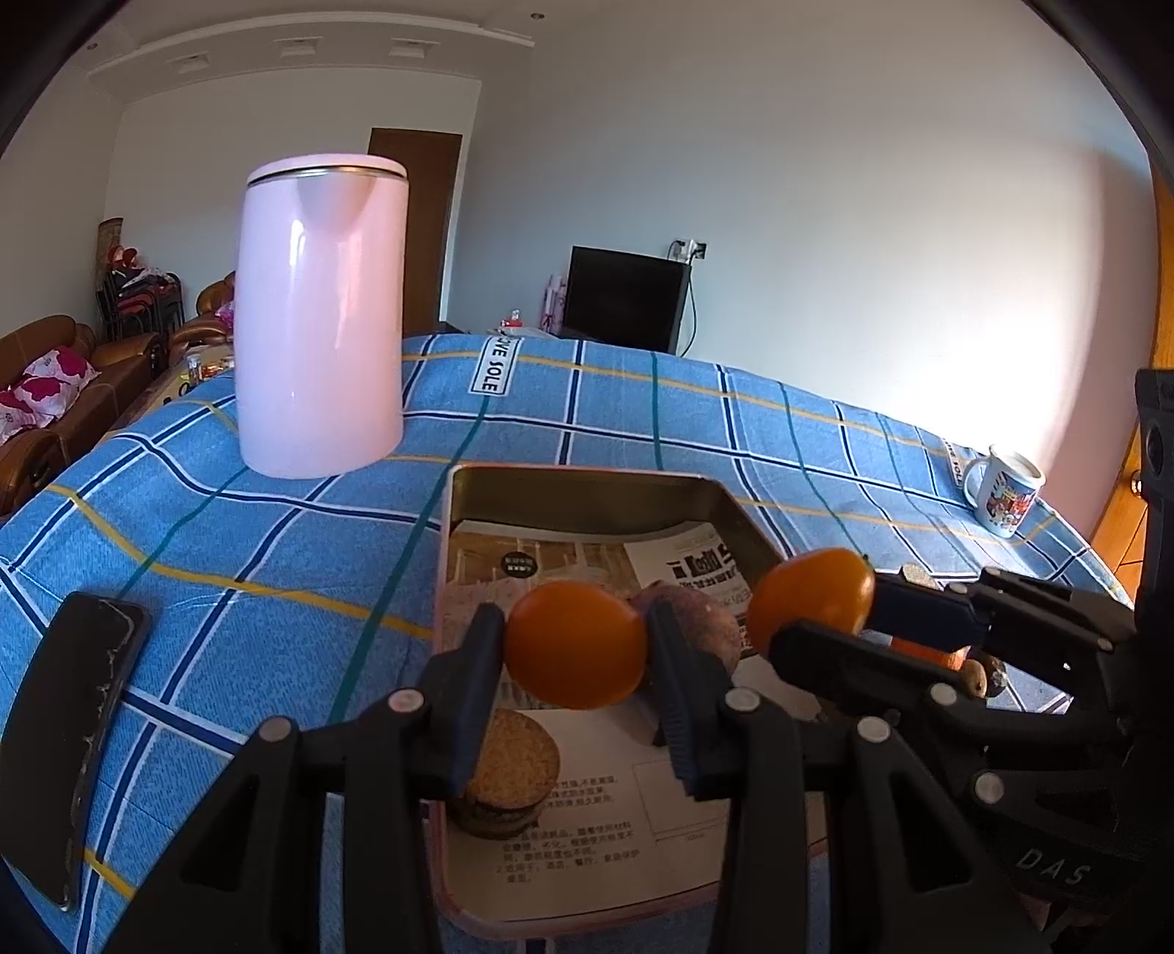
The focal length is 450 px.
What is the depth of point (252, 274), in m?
0.197
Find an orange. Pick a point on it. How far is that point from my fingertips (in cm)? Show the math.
Where the fingertips would meet: pixel (573, 619), depth ≈ 13.1 cm
Orange: pixel (577, 643), depth ≈ 10.4 cm
Forward = object depth − fingertip depth = 10.4 − 13.1 = -2.7 cm
Right of the fingertips ≈ 0.1 cm
Down from the fingertips ≈ -0.1 cm
Total distance = √(forward² + right² + down²) = √((-2.7)² + 0.1² + (-0.1)²) = 2.7 cm
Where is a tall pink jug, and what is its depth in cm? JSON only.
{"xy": [320, 266], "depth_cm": 20.9}
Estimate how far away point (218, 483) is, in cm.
23.8
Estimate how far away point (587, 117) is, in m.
1.867
